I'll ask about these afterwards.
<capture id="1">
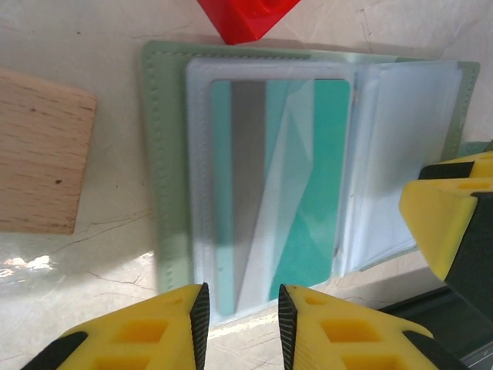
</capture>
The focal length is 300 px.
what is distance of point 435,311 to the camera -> Somewhere near 19.8 centimetres.
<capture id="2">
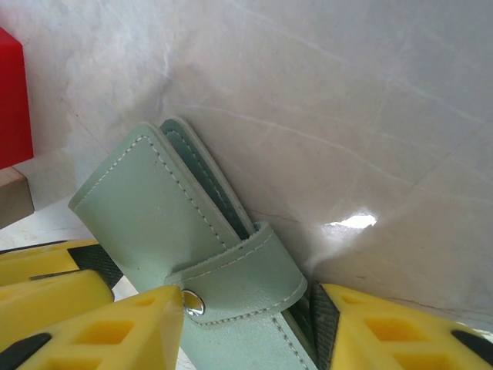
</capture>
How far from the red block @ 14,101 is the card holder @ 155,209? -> Approximately 9.3 centimetres.
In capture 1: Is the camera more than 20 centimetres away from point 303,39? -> no
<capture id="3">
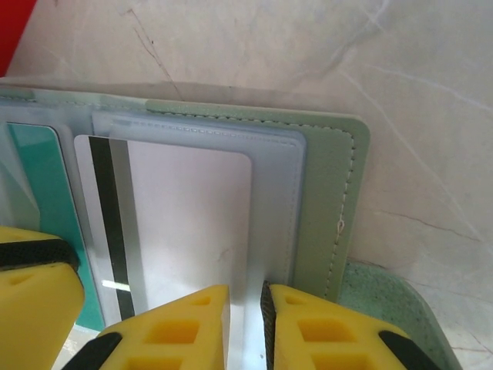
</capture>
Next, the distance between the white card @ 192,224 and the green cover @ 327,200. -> They're about 4.0 centimetres apart.
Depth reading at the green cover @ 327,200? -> Roughly 7.8 centimetres from the viewpoint.
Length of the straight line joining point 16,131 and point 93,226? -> approx 3.8 centimetres
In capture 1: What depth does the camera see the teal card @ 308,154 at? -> Estimated at 11.4 centimetres.
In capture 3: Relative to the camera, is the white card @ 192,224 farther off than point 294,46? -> yes
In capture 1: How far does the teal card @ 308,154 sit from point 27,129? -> 8.7 centimetres
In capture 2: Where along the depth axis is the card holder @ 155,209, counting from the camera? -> It's roughly 9.5 centimetres from the lens.
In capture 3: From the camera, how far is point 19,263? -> Close to 9.7 centimetres.
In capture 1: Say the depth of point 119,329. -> Somewhere near 6.4 centimetres.
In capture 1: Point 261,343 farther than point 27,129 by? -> By about 9.4 centimetres.
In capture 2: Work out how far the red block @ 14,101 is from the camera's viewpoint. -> Somewhere near 13.2 centimetres.
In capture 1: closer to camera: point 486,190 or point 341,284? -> Going with point 486,190.
